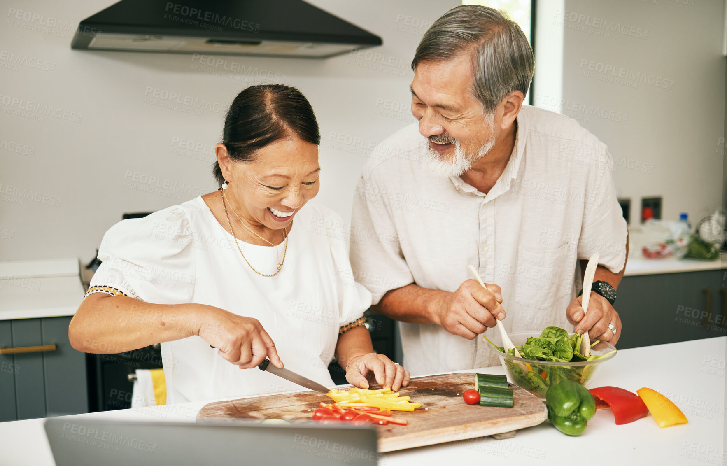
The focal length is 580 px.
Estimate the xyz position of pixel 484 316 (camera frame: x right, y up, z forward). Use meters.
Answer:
(0.25, -0.18, 1.23)

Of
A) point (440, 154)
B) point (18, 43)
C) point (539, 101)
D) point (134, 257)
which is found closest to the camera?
point (134, 257)

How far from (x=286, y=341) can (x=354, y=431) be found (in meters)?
0.82

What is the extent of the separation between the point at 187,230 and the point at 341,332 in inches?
17.3

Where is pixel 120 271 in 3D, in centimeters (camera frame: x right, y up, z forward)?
(-47, -7, 112)

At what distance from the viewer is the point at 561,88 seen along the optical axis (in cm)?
317

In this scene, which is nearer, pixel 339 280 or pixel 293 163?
pixel 293 163

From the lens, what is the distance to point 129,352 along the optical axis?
2113 mm

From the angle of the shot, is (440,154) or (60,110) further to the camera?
(60,110)

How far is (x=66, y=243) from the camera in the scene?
2496 millimetres

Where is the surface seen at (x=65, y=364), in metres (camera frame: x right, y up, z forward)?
(-1.04, -0.46, 2.04)

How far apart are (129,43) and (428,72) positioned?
149cm

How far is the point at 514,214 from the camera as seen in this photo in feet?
4.88

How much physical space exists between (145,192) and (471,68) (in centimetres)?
181

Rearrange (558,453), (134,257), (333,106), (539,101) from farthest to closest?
1. (539,101)
2. (333,106)
3. (134,257)
4. (558,453)

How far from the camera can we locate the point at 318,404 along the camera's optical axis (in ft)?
3.47

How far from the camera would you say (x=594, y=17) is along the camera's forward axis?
3166 millimetres

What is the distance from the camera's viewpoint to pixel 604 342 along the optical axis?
1256 mm

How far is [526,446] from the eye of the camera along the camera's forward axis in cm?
98

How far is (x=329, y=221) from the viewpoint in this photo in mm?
1440

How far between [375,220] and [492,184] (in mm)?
314

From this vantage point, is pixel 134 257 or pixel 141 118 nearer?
pixel 134 257

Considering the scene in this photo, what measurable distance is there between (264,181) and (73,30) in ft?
5.65
